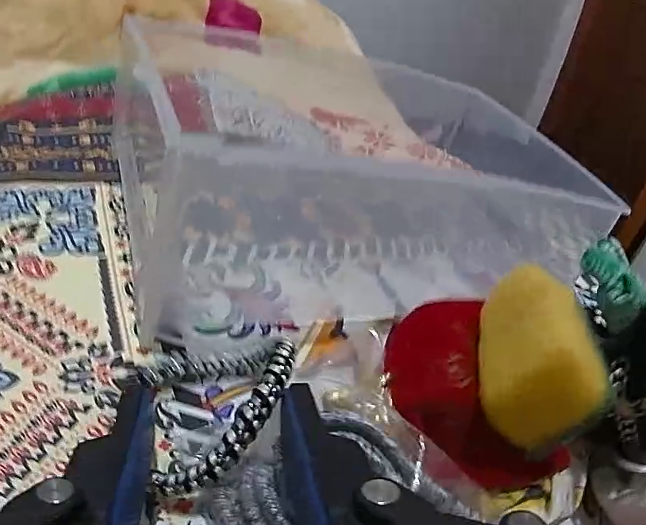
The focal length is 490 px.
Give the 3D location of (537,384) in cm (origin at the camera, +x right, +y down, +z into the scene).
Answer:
(5.8, 3.1, 11.7)

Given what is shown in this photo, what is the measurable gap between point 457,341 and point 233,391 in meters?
0.076

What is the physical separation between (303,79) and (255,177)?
0.175 metres

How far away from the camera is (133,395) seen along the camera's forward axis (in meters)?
0.104

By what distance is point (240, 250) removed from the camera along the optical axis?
0.148 metres

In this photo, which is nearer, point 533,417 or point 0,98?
point 533,417

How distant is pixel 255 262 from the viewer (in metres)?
0.154

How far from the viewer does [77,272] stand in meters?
0.170

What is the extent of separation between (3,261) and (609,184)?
2.109 meters

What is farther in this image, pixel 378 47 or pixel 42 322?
pixel 378 47

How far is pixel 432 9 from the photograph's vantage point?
63.13 inches

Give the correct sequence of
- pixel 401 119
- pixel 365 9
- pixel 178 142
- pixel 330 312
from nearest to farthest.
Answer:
pixel 178 142, pixel 330 312, pixel 401 119, pixel 365 9

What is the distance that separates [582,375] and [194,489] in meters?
0.108

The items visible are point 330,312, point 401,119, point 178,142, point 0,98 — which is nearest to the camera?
point 178,142

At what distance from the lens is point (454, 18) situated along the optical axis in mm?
1666

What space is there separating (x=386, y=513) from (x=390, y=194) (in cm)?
10.3

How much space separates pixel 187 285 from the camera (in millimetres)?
149

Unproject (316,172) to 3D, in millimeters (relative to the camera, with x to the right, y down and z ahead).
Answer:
(-1, -25, 136)

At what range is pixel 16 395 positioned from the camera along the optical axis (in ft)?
0.398

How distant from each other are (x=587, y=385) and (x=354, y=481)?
0.233 ft

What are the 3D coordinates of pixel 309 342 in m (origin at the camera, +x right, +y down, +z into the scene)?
(-0.005, 0.030, 0.183)

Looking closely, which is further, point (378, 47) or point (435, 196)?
point (378, 47)

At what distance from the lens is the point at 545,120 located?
2.067m
